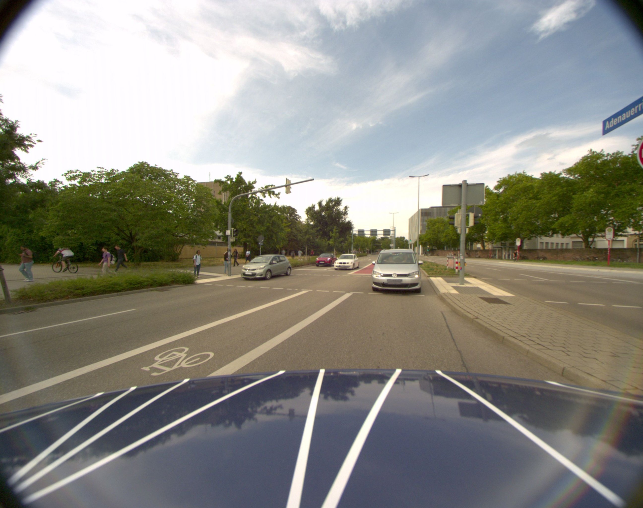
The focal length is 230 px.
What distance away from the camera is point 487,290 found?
29.7 ft

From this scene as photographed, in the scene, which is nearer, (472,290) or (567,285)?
(472,290)

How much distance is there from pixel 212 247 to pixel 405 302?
3840 cm

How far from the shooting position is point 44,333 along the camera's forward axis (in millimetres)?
4989

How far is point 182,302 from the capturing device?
789cm

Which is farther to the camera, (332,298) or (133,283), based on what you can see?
(133,283)

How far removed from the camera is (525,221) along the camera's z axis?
4089 cm

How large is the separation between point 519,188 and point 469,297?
5108cm

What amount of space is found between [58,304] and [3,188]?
3.64 meters

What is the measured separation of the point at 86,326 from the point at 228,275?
1001 cm

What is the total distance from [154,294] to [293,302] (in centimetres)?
655

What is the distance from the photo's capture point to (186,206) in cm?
1594

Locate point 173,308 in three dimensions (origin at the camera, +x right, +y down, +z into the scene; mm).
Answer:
(-4738, 1650, 7186)

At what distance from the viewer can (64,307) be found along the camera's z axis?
7254mm

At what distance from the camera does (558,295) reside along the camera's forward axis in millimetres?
8004

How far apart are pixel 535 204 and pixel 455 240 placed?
33.5m

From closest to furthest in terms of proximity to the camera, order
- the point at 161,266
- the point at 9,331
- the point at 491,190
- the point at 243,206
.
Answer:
the point at 9,331 < the point at 161,266 < the point at 243,206 < the point at 491,190

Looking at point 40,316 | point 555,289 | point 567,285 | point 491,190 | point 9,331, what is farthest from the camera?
point 491,190

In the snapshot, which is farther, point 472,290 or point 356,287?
point 356,287

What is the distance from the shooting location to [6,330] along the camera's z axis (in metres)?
5.23

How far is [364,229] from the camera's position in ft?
195

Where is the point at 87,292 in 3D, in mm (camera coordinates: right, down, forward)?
(-8548, 1306, 8222)

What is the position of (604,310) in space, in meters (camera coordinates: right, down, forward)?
(7.65, 1.46, 6.12)
